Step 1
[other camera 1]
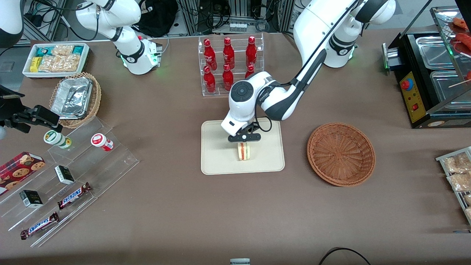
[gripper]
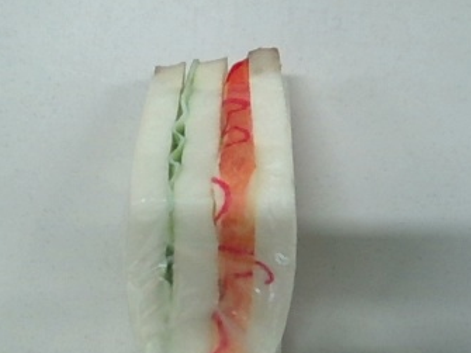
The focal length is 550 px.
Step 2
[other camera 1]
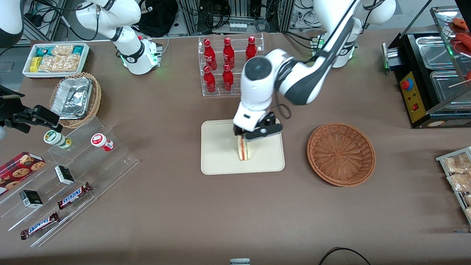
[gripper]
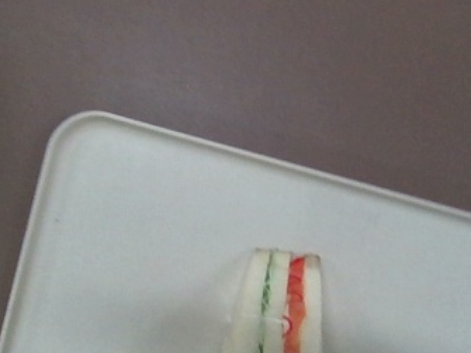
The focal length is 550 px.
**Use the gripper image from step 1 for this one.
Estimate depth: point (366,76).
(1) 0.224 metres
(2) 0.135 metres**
1

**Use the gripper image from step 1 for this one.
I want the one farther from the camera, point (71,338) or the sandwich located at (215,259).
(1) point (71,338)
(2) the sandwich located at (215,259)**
1

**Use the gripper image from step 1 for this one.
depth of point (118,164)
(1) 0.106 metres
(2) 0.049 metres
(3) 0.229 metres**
3

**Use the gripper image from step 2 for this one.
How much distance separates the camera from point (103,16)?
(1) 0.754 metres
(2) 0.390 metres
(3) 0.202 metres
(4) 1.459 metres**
2

